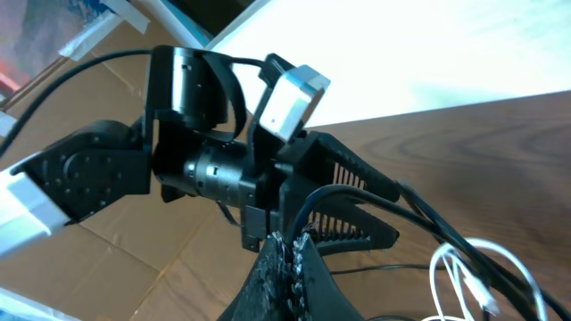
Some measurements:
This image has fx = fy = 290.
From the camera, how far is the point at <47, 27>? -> 757 mm
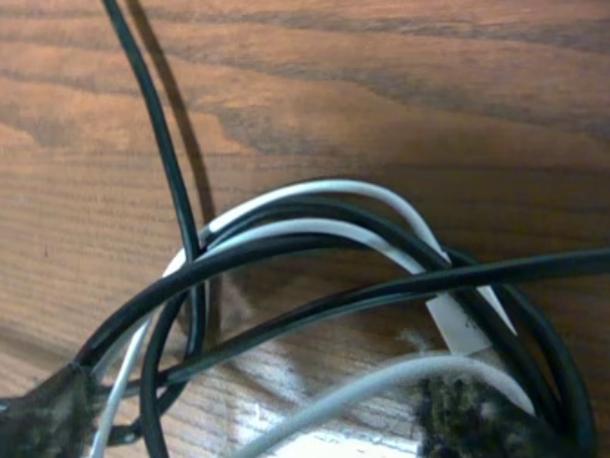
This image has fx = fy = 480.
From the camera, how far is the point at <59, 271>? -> 161 mm
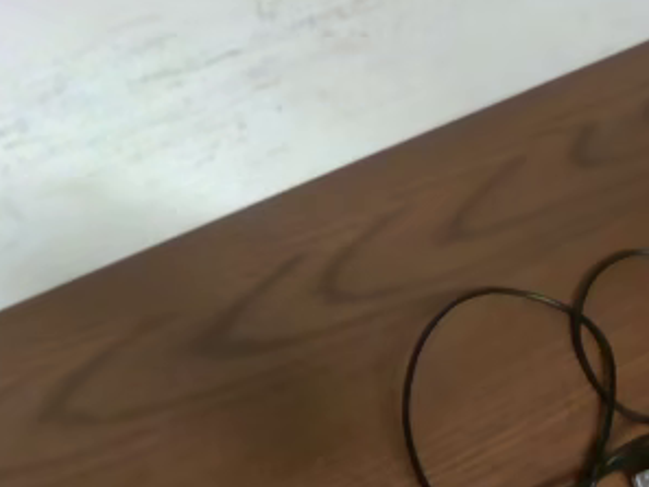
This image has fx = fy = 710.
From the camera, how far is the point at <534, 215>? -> 549 mm
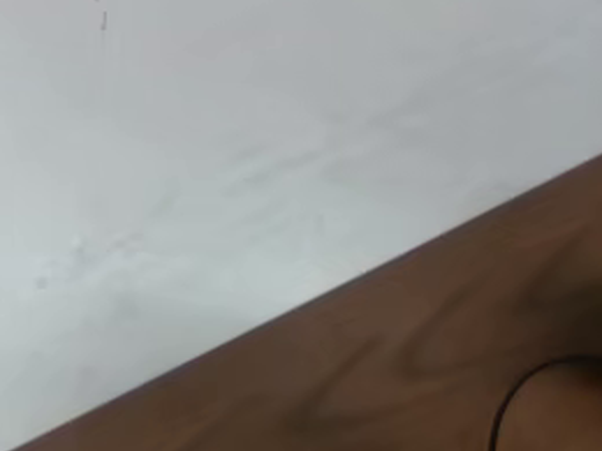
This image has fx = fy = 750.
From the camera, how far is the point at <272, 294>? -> 626 mm
